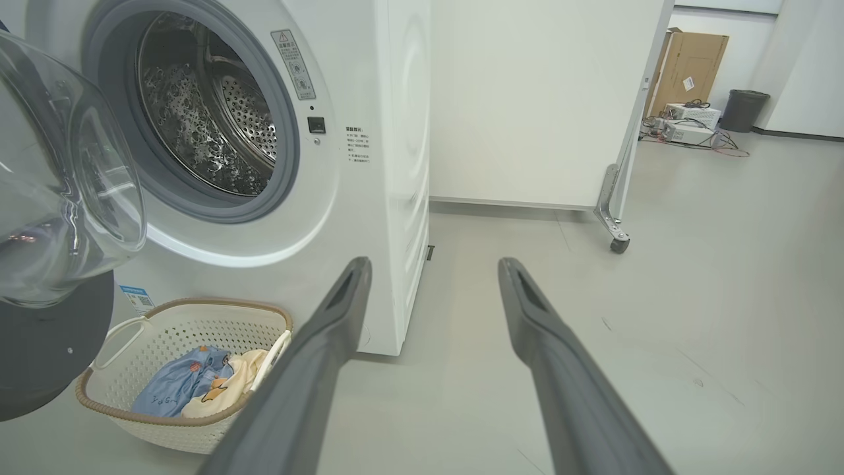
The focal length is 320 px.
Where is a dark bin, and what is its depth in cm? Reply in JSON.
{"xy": [746, 103], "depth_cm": 223.6}
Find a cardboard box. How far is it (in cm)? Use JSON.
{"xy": [693, 50], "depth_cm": 231.1}
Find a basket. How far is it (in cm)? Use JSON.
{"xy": [235, 325], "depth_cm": 61.6}
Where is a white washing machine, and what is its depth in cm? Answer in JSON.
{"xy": [265, 91], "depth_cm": 40.5}
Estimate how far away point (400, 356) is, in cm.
67.4
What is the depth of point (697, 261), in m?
0.952
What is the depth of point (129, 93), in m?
0.480
